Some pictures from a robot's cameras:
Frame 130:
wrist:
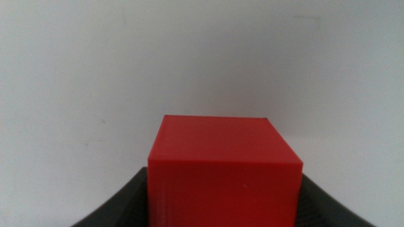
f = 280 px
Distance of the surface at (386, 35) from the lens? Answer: Around 16.9 centimetres.
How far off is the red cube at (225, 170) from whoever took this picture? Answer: It's 9.9 centimetres away.
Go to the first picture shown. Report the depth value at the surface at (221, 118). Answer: The surface at (221, 118) sits about 16.7 centimetres away.
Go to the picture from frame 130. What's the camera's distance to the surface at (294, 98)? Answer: Its depth is about 17.4 centimetres.
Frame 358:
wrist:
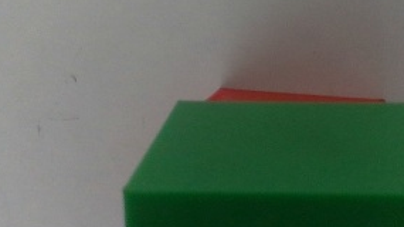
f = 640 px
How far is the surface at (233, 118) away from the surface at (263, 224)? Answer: That's roughly 4.6 centimetres.
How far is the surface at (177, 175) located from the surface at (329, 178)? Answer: Roughly 2.4 centimetres in a straight line.
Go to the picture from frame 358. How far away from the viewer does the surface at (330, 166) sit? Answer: Somewhere near 10.6 centimetres.
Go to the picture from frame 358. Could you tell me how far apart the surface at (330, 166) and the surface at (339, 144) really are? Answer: ~1.4 centimetres
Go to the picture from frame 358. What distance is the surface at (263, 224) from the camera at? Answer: About 9.6 centimetres from the camera.
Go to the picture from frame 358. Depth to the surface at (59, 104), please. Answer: That's 19.8 centimetres.
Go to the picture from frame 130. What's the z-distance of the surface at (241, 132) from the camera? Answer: The surface at (241, 132) sits about 13.9 centimetres away.
